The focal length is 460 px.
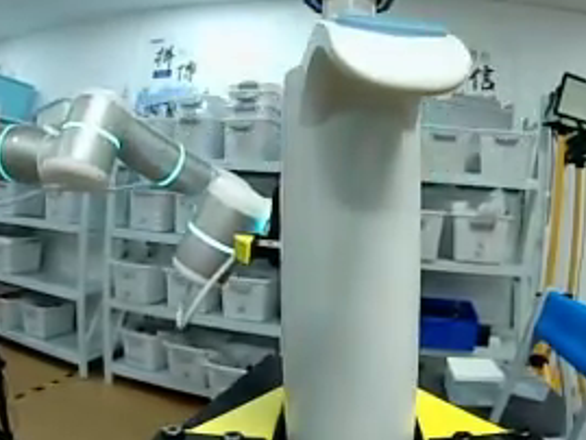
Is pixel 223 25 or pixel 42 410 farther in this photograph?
pixel 223 25

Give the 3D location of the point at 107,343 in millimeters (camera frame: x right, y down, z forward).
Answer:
(-1168, 750, 2631)

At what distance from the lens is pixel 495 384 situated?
2.618ft

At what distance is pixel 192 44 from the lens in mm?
3083

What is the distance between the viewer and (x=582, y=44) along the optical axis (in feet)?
7.824

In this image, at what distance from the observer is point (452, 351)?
200.4cm

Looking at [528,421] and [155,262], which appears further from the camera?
[155,262]

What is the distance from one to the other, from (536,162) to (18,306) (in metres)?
3.477

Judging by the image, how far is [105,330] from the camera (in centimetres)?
261.3

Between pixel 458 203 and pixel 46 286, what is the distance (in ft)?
8.491

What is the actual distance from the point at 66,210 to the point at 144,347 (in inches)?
38.93

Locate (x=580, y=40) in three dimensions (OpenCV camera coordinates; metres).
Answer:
(1.823, -1.191, 2.388)

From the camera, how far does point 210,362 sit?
2275 mm

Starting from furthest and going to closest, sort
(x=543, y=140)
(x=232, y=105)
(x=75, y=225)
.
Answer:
(x=75, y=225), (x=232, y=105), (x=543, y=140)

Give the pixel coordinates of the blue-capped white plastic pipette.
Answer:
(347,260)

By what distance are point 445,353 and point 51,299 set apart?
9.027 feet

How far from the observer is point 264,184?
2.780 metres

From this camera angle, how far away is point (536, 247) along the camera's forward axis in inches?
76.89
